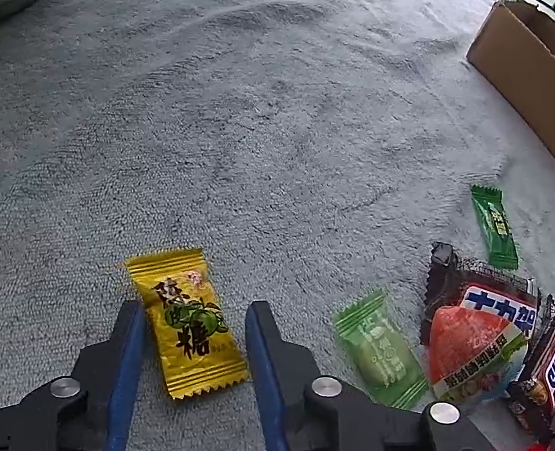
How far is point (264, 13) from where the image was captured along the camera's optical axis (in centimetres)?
23.3

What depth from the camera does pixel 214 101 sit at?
0.181 metres

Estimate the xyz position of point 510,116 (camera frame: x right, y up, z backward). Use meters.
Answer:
(0.195, 0.084, -0.275)

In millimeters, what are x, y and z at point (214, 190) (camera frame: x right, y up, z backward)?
(-25, 14, -155)

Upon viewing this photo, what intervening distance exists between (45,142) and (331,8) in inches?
8.96

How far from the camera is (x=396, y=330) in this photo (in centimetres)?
14.6

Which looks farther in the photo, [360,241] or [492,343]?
[360,241]

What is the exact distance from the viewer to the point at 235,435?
0.112 metres

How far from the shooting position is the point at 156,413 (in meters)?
0.108

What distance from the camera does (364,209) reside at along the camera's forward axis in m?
0.174

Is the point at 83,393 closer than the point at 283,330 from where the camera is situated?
Yes

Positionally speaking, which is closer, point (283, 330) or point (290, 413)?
point (290, 413)

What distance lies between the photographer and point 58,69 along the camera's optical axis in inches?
6.48

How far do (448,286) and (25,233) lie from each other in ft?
0.537

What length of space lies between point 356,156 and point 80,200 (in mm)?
127

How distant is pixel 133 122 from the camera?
0.161 meters

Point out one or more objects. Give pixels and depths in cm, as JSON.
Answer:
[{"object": "grey fleece blanket", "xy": [204, 73], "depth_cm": 19.0}, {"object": "small yellow foil candy packet", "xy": [191, 330], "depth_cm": 11.8}]

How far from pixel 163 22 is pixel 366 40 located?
0.142 meters
